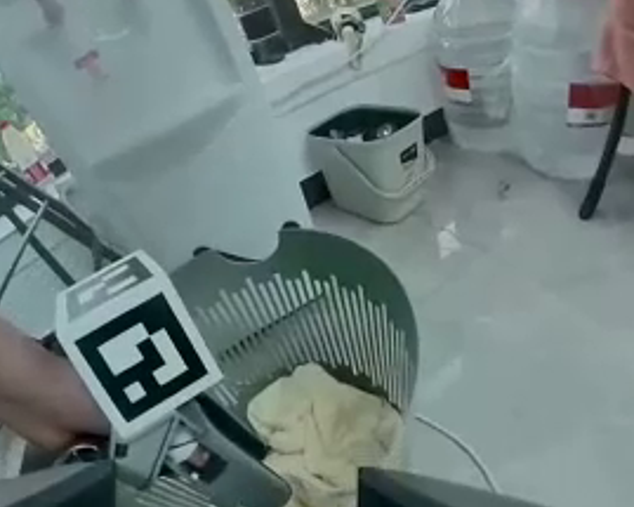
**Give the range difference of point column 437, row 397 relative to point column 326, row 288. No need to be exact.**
9 centimeters

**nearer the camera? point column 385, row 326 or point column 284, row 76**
point column 385, row 326

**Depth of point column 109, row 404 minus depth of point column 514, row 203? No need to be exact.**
-70 centimeters

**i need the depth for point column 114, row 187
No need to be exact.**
44 centimeters

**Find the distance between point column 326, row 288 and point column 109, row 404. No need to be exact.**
32 centimeters

